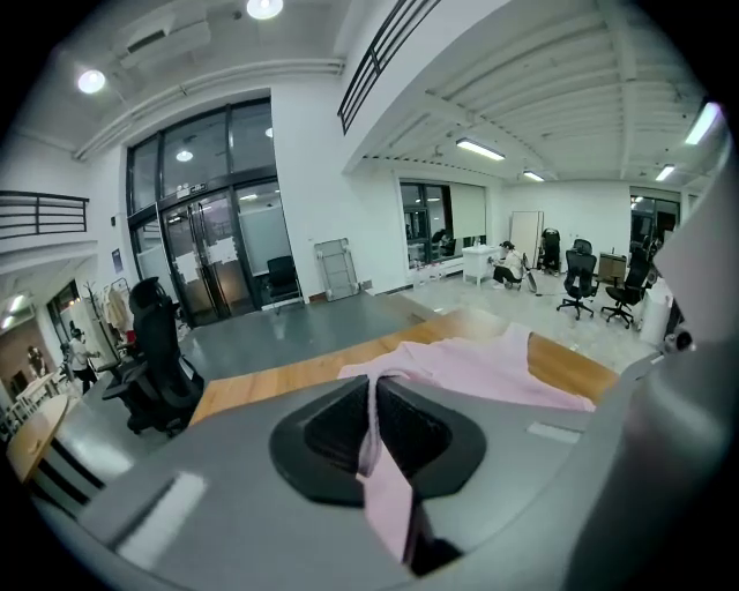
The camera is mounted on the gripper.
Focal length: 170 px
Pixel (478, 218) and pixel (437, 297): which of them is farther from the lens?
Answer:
pixel (478, 218)
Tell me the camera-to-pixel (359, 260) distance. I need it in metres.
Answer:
3.49
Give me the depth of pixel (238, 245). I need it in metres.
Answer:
2.86
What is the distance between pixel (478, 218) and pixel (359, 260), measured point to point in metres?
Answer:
4.25
